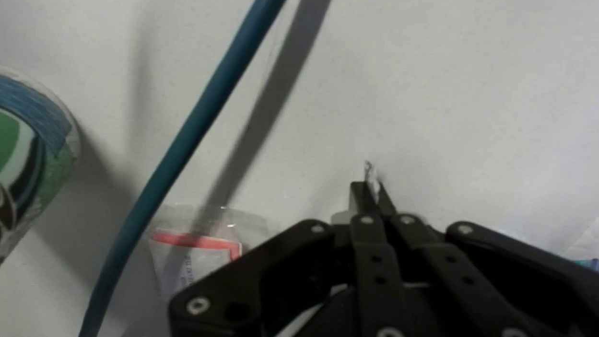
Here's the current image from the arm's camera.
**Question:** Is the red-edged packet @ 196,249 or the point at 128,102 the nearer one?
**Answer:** The point at 128,102

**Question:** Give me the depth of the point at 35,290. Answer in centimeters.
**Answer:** 20.3 cm

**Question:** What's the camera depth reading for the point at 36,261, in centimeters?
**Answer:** 19.1 cm

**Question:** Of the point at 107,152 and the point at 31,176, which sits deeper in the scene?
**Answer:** The point at 107,152

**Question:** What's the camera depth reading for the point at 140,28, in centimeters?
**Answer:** 12.9 cm

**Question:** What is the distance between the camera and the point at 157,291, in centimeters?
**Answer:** 19.6 cm

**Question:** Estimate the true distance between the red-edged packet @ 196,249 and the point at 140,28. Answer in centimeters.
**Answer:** 10.2 cm

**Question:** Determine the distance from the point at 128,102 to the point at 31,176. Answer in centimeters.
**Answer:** 4.4 cm

